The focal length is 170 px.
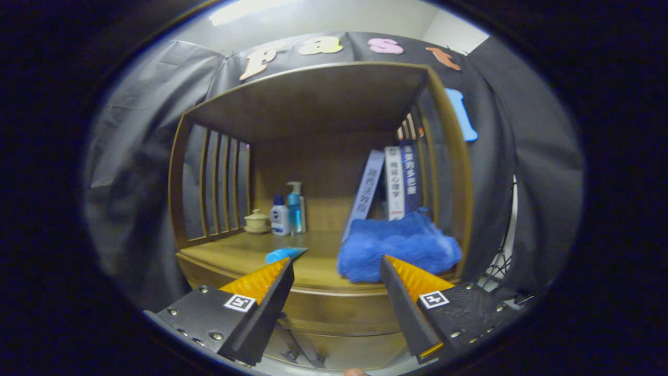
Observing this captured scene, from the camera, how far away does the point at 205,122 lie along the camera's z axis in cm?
33.4

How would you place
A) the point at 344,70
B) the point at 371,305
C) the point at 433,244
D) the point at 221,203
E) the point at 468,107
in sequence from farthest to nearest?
the point at 468,107 → the point at 221,203 → the point at 344,70 → the point at 433,244 → the point at 371,305

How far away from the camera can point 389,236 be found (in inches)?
9.90

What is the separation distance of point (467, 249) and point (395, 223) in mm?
158

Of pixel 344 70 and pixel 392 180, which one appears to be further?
pixel 392 180

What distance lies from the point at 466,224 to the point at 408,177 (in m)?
0.205

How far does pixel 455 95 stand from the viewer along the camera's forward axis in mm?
515

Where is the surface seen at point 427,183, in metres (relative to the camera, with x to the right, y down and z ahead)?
(0.179, -0.027, 0.313)

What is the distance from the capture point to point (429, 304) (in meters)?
0.060

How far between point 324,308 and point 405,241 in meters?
0.154

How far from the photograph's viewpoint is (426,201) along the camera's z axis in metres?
0.318

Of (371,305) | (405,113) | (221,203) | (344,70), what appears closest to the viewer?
(371,305)

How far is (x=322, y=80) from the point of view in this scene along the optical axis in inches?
10.05

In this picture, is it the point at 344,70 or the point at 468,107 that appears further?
the point at 468,107

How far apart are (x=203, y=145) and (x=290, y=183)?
1.045 ft

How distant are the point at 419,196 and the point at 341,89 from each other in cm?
31.0

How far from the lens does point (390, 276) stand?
111 millimetres

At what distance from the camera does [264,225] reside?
51.1 centimetres

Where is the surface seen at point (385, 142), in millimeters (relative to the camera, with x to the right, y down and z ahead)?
(157, -203, 542)

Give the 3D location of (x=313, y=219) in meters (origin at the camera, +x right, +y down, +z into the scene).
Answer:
(-0.088, 0.097, 0.577)

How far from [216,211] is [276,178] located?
0.260 meters

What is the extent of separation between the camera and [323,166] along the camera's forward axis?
57.3cm

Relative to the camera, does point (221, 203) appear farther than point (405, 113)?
Yes
